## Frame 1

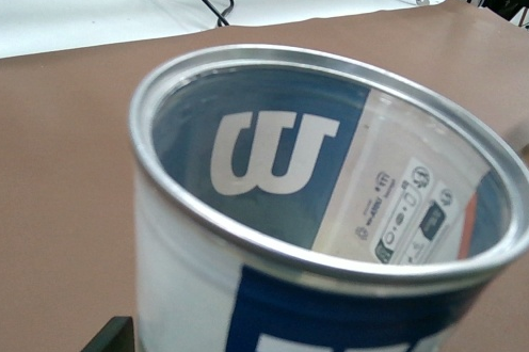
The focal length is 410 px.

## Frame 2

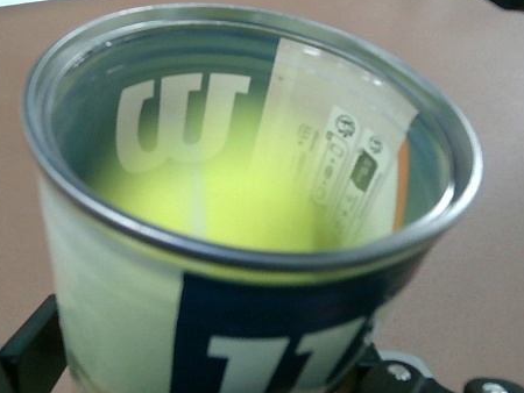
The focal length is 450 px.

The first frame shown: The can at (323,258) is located four inches from the end effector's fingertips.
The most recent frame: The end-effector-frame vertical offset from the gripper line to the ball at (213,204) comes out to two inches up.
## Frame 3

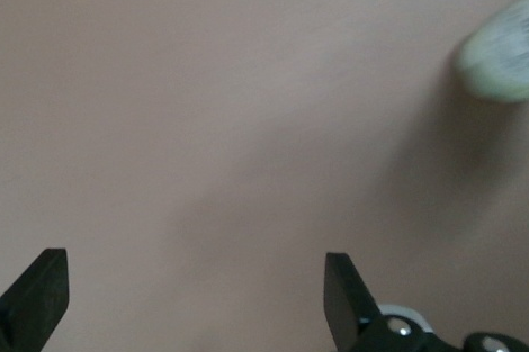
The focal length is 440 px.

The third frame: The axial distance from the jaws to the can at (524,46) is six inches.
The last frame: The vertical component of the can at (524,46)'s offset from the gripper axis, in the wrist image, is four inches up.
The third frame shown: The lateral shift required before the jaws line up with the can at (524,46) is nine inches right.
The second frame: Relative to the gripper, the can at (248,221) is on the right.
